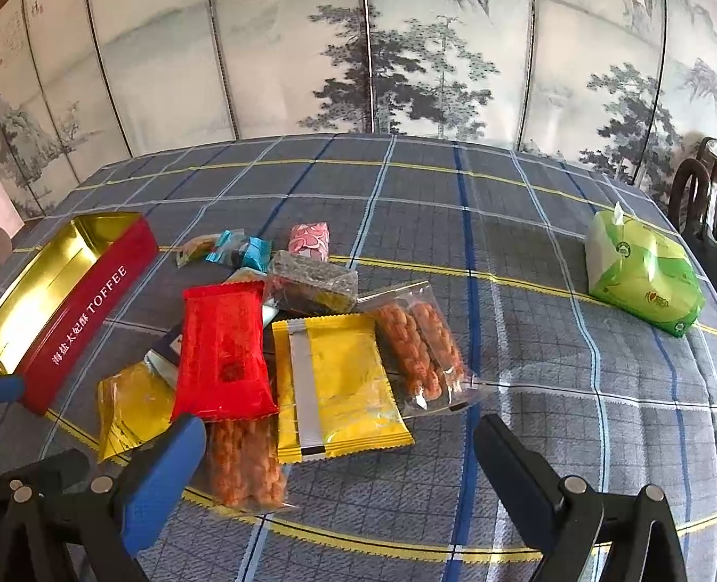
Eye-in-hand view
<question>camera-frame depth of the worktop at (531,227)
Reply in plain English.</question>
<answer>Roughly 32.8 centimeters from the viewpoint.</answer>
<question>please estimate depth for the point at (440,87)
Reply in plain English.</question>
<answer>Approximately 82.2 centimeters.</answer>
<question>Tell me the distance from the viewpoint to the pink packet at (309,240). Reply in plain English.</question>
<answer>About 27.1 centimeters from the camera.</answer>
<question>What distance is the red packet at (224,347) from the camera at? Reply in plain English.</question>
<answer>18.4 centimeters, roughly.</answer>
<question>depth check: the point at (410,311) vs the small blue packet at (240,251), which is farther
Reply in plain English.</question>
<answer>Looks like the small blue packet at (240,251).</answer>
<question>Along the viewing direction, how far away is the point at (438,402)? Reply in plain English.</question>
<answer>It's roughly 18.2 centimeters from the lens.</answer>
